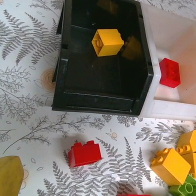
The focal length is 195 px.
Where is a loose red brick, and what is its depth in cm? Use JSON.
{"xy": [84, 153], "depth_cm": 22.3}
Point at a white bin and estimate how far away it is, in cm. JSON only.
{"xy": [188, 37], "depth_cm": 36.6}
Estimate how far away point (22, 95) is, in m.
0.254
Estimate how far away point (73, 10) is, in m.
0.309
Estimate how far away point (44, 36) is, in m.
0.308
